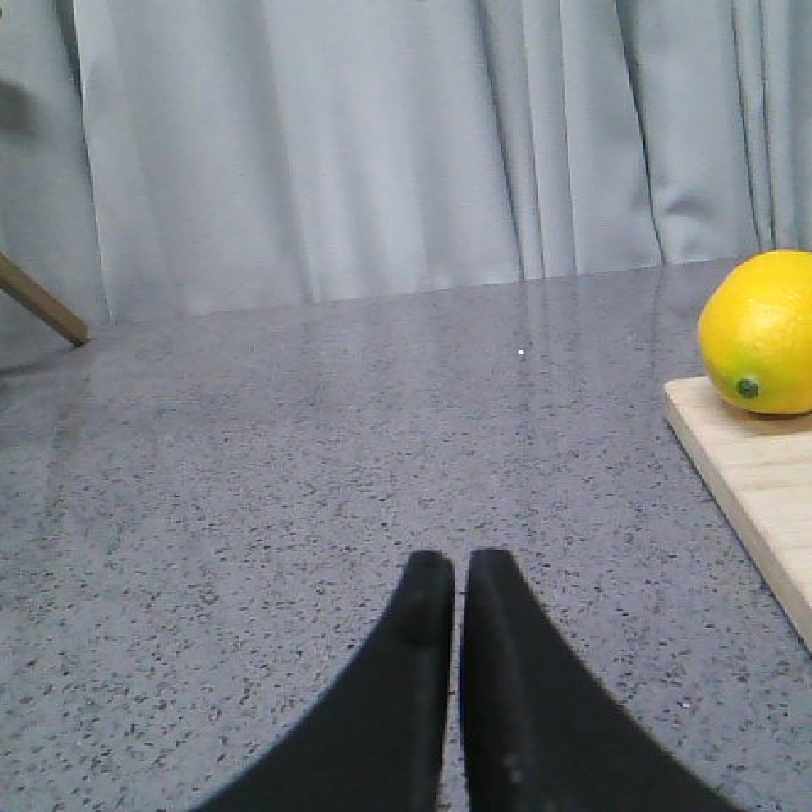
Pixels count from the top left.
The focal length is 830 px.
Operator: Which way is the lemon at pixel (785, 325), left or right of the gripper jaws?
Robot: Right
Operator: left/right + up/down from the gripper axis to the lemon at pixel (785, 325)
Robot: Right: 13.4 centimeters / down: 2.9 centimeters
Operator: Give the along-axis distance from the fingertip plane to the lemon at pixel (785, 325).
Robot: 22.3 centimeters
